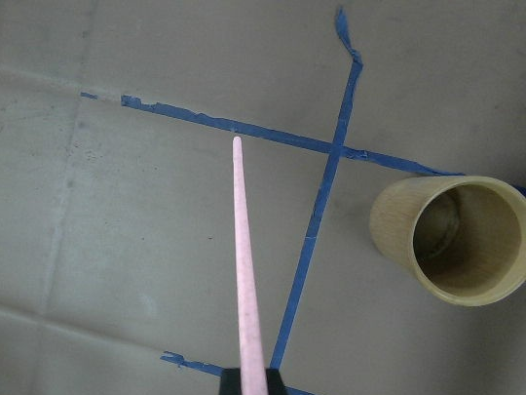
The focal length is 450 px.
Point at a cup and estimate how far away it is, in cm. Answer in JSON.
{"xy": [453, 228], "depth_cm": 39.6}
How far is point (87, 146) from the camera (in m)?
0.445
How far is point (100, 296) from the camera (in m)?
0.462
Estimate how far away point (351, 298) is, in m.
0.428
